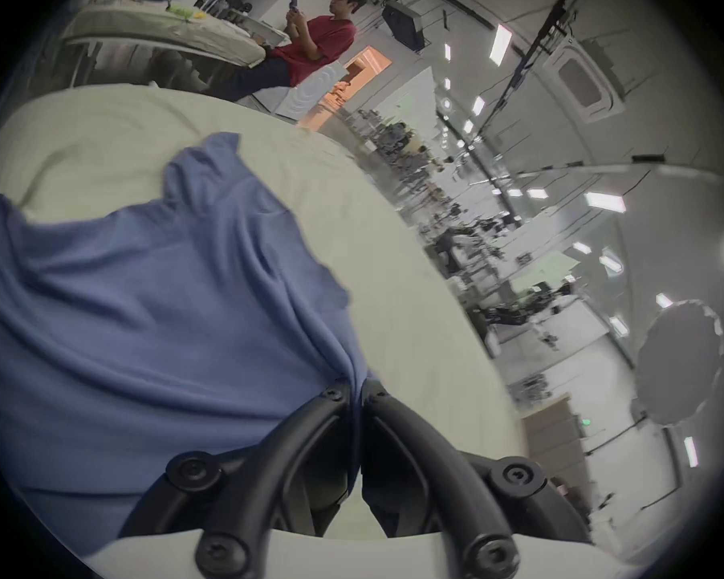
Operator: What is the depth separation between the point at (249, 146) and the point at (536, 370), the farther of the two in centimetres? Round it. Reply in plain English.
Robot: About 196cm further away.
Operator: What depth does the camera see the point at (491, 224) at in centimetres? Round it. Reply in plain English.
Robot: Maybe 345cm.
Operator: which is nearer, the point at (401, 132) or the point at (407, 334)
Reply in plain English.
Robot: The point at (407, 334) is closer.
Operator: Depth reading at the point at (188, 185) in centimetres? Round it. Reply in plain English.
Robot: It's 16cm away.
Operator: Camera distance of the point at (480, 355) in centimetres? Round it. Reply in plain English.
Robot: Roughly 89cm from the viewpoint.
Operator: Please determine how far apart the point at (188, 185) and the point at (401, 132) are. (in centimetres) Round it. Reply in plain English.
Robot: ~672cm
